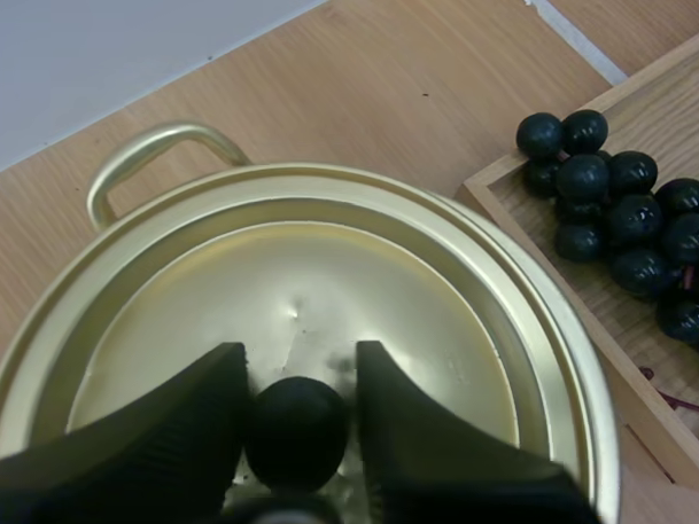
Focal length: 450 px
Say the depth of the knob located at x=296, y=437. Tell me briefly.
About 4.4 inches from the camera.
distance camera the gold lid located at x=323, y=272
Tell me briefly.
Around 5.5 inches.
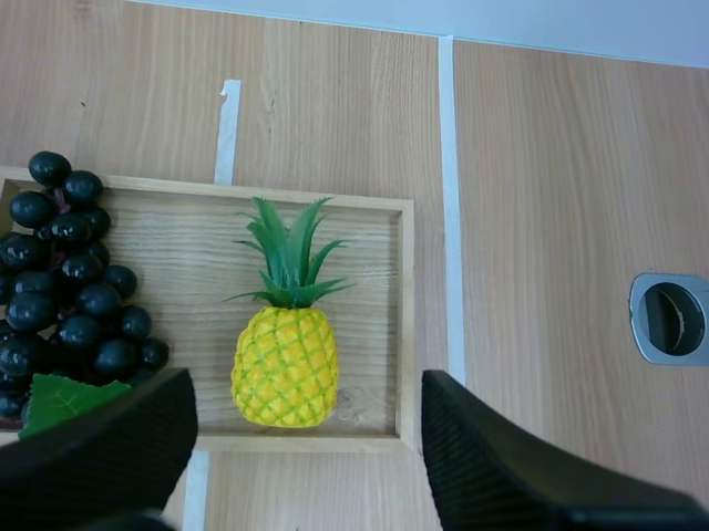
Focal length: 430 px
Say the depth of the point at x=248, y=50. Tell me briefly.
About 12.9 inches from the camera.
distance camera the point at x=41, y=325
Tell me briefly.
Around 8.4 inches.
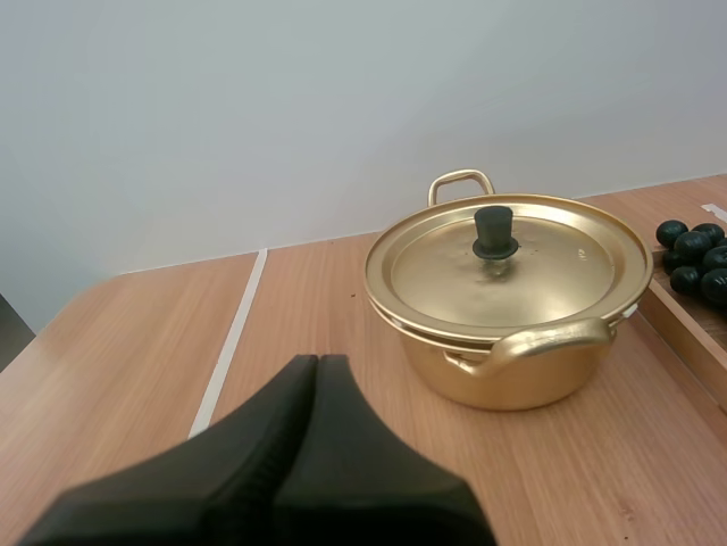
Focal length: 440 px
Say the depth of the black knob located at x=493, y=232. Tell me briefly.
About 10.3 inches from the camera.
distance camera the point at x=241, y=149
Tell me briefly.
Around 17.2 inches.
